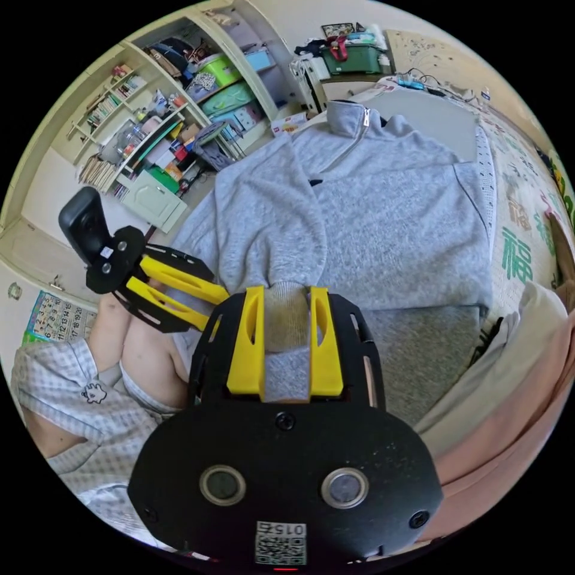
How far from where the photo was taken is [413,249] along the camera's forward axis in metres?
0.249

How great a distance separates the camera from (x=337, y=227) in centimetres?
31.4

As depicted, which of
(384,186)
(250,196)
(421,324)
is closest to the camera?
(421,324)

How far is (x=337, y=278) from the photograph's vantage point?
0.286 meters

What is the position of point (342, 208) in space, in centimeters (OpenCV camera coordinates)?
(11.0, -18.0, 32.4)

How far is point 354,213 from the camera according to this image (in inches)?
12.25

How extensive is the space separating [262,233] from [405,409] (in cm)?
42.1

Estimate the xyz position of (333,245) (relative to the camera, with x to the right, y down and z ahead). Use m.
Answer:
(0.080, -0.091, 0.304)

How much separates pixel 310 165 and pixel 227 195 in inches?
11.53

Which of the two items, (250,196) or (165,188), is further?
(165,188)

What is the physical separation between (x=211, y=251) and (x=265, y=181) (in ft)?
0.853

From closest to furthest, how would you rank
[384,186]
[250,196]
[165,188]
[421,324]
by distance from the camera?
[421,324]
[384,186]
[250,196]
[165,188]

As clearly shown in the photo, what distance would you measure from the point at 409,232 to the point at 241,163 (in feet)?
2.338

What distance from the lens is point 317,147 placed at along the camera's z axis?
0.452 metres

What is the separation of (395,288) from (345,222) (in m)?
0.161

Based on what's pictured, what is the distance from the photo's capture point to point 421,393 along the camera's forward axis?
0.610 ft

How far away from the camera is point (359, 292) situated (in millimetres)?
267

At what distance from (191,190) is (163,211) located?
791 millimetres

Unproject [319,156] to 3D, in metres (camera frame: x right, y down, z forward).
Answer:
(0.090, -0.432, 0.427)

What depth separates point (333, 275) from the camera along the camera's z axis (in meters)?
0.289

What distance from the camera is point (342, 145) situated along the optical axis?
410mm

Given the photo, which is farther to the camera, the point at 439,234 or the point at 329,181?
the point at 329,181

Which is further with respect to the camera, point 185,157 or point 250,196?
point 185,157
